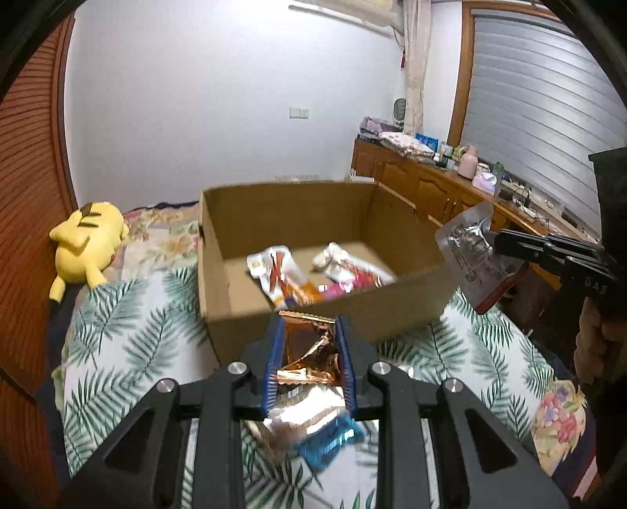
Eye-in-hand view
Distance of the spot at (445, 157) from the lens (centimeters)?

152

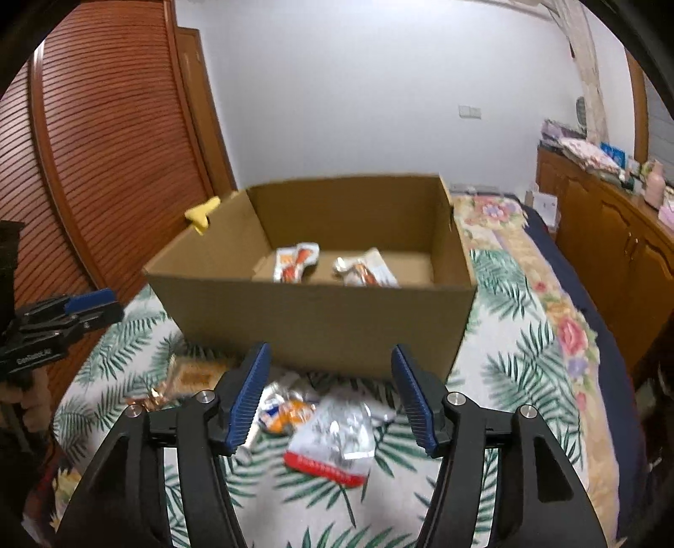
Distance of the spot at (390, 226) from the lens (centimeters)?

37

